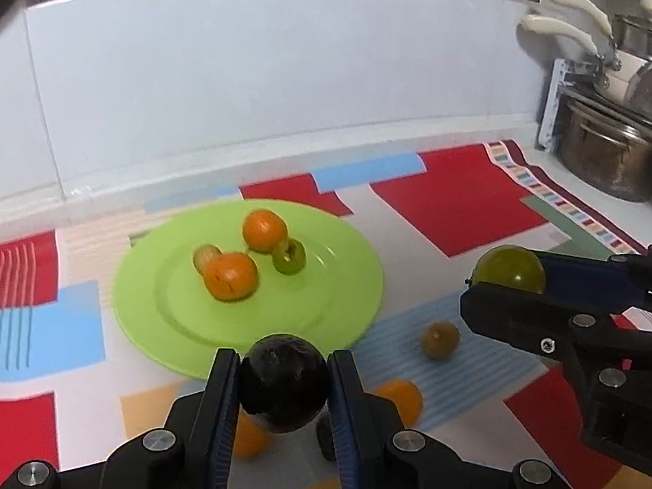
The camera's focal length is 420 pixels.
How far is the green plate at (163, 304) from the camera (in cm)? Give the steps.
True span ~ 21.8 cm
Edge pixels: (114, 309), (378, 257)
Span in the image = sqrt((378 - 114)**2 + (309 - 257)**2) = 269 px
Distance = focal length * true span / span in the image = 420 * 21.8 / 269 = 34.0 cm
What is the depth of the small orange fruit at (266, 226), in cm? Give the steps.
True span ~ 3.6 cm
Edge pixels: (247, 244), (278, 216)
Span in the image = sqrt((278 - 247)**2 + (244 - 216)**2) = 42 px
Distance = focal length * true span / span in the image = 420 * 3.6 / 42 = 36.0 cm
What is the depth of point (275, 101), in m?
0.44
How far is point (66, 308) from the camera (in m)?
0.33
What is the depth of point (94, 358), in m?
0.29
